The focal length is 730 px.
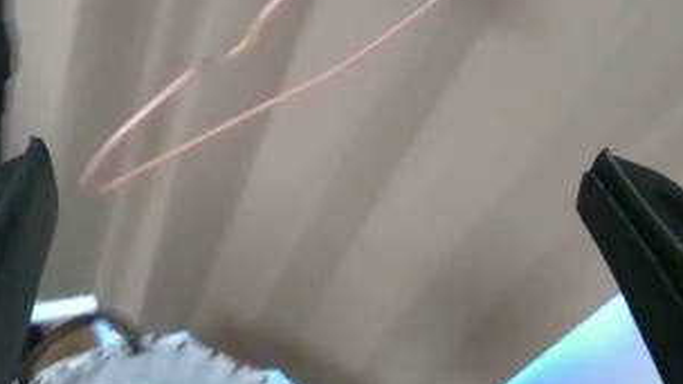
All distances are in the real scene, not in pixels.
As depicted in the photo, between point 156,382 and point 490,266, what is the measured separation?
1.573ft

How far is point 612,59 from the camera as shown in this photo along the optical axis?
0.81m

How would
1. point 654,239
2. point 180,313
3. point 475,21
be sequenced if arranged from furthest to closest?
point 180,313 > point 475,21 > point 654,239

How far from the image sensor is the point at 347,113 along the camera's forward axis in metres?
0.90

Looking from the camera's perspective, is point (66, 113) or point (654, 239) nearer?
point (654, 239)

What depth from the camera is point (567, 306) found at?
95.7cm

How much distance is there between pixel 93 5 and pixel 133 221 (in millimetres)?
388

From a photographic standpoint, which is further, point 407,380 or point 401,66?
point 407,380

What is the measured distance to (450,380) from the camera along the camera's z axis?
1177 millimetres

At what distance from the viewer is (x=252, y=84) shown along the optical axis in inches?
34.41

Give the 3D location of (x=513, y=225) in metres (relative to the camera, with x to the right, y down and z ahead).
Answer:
(0.230, 0.046, 1.017)

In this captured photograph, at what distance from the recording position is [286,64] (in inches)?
33.39

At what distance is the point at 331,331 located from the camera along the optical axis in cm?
124.4

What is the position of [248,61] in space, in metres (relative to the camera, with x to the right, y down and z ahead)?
(-0.109, -0.152, 0.852)

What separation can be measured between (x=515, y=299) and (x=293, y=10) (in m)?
0.51

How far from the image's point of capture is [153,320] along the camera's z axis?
126.3 centimetres

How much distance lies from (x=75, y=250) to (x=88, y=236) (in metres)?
0.05

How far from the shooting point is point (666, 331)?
158 millimetres

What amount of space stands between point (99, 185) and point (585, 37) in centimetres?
66.1

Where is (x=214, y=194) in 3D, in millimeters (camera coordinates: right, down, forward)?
(-179, 3, 1023)

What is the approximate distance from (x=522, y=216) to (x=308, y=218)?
289 mm

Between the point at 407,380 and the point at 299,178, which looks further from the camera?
the point at 407,380

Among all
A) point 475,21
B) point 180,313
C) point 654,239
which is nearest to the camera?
point 654,239
